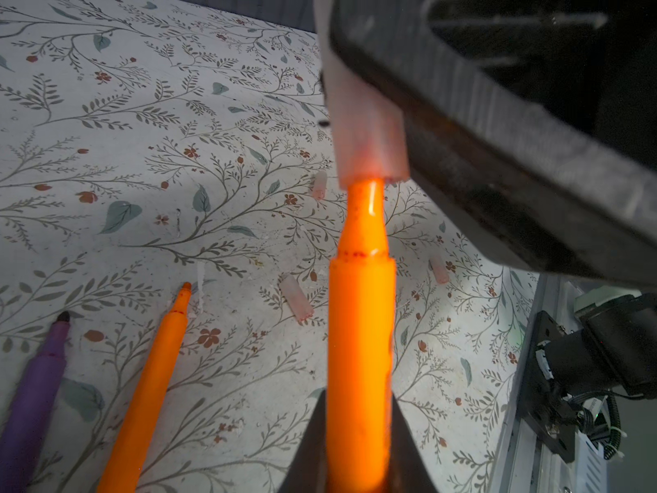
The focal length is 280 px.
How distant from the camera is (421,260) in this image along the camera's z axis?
0.357m

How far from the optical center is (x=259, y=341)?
218 mm

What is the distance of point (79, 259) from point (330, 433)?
0.720 feet

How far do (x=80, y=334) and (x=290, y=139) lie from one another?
29.0 cm

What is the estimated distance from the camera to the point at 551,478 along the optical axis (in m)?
0.252

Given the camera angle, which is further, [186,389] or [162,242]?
[162,242]

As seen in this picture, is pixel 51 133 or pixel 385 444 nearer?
pixel 385 444

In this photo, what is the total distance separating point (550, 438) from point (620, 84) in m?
0.356

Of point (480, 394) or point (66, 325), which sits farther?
point (480, 394)

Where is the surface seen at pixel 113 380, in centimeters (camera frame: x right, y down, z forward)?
(-12.4, 7.3, 17.4)

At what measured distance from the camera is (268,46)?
0.511 meters

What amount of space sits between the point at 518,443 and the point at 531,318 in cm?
19.9

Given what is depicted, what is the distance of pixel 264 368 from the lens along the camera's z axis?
8.20 inches

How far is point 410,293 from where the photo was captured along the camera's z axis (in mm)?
315

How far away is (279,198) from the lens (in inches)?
12.28

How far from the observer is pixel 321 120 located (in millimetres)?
447

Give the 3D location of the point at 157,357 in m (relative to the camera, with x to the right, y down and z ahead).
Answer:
(-0.102, 0.062, 0.177)
